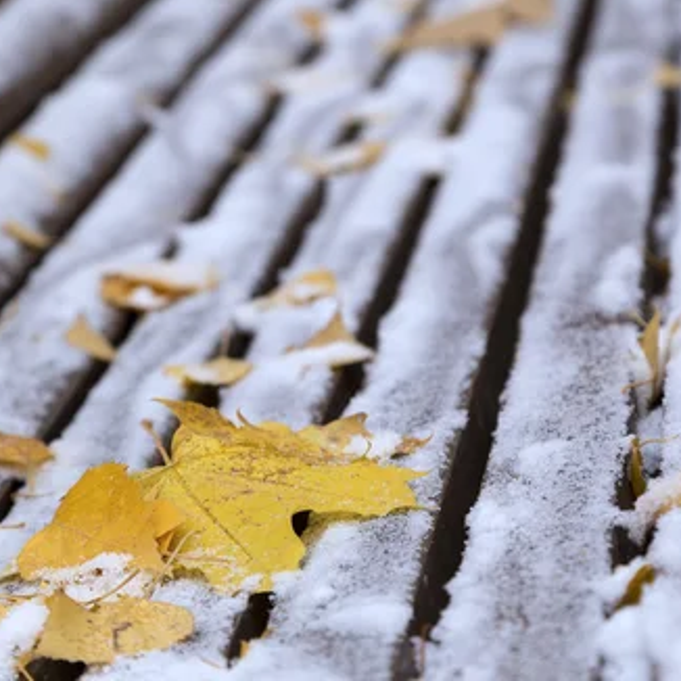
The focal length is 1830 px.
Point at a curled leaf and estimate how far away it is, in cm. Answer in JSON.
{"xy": [111, 629], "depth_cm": 51.5}
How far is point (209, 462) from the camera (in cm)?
56.6
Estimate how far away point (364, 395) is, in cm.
60.6
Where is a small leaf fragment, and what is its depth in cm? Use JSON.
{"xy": [101, 525], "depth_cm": 55.0}
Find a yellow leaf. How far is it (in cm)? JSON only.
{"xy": [260, 498], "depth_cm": 55.0}
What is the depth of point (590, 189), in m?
0.724
